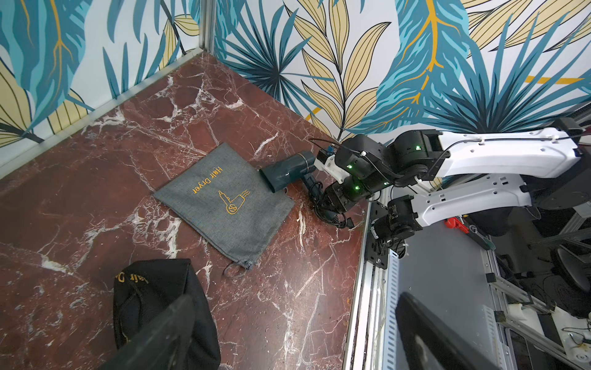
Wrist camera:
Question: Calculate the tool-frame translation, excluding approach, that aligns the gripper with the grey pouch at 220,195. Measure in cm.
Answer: 17.6 cm to the left, 15.7 cm down

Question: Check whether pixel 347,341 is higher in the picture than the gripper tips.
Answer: no

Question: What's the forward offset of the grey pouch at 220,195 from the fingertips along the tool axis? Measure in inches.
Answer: 14.3 in

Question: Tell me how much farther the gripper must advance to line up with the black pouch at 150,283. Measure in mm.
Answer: 141 mm

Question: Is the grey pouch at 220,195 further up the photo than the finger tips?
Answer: yes

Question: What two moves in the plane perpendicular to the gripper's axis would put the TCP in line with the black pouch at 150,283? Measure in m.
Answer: 0.205 m to the left, 0.163 m down

